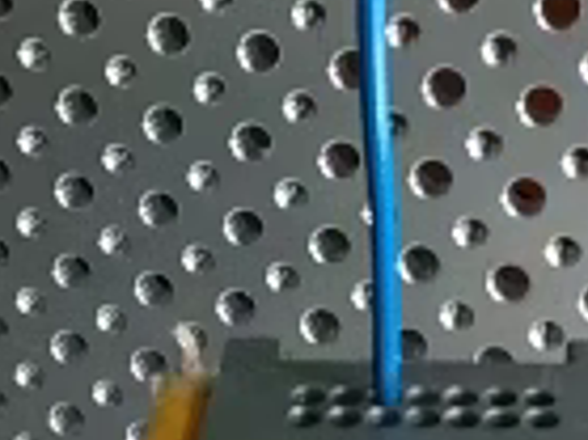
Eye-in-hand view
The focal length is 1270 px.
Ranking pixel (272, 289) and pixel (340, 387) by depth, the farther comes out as pixel (272, 289).
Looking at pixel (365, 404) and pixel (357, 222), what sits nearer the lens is pixel (365, 404).
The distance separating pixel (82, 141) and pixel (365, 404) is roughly 18.0 centimeters.
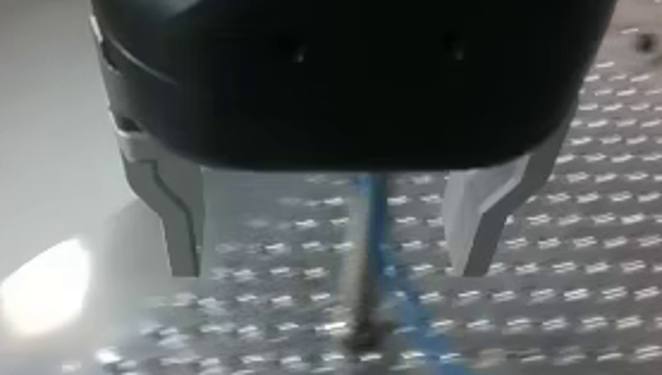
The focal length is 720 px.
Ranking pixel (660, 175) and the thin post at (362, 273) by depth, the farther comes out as pixel (660, 175).
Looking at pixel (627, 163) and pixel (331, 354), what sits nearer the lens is pixel (331, 354).
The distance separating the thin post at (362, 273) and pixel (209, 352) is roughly 6.1 centimeters.
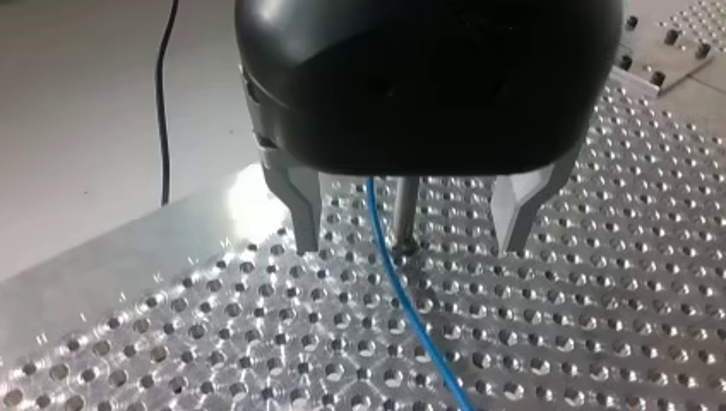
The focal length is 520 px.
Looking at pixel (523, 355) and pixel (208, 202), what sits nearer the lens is pixel (523, 355).
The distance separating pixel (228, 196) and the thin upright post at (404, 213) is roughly 11.8 centimeters.
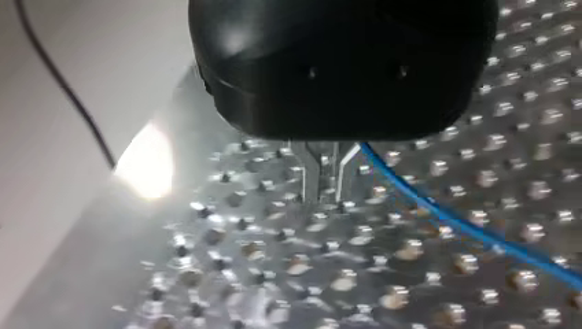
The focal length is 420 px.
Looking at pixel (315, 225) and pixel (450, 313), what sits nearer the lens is pixel (450, 313).
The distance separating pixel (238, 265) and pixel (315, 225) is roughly 3.7 centimeters.
